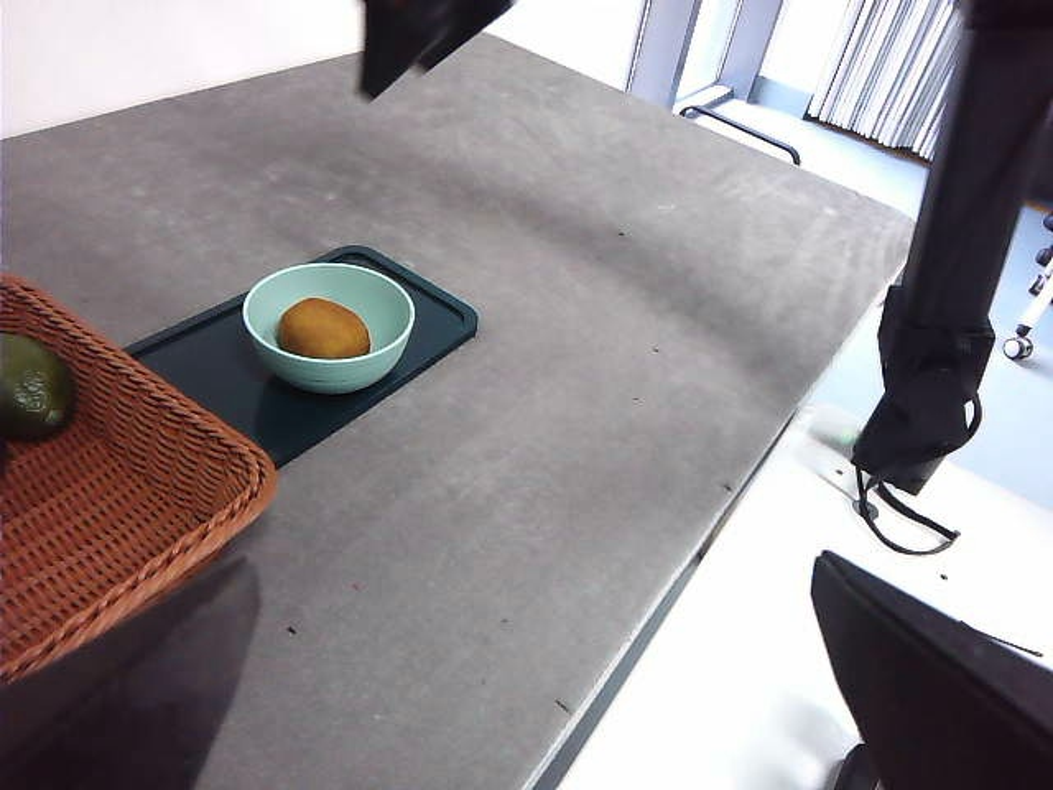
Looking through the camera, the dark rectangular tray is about 57 cm away.
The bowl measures 12 cm across.
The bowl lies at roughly 60 cm from the camera.
